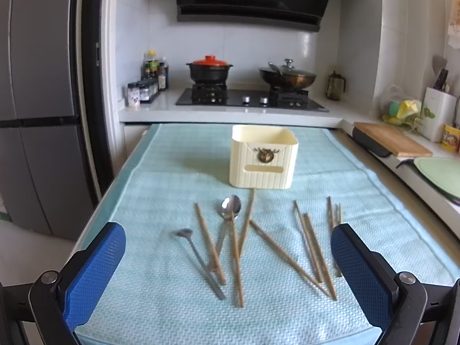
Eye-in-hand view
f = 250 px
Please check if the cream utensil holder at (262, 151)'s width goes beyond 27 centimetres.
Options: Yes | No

No

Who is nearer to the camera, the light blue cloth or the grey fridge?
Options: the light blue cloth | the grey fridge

the light blue cloth

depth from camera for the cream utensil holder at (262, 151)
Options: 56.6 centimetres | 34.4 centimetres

56.6 centimetres

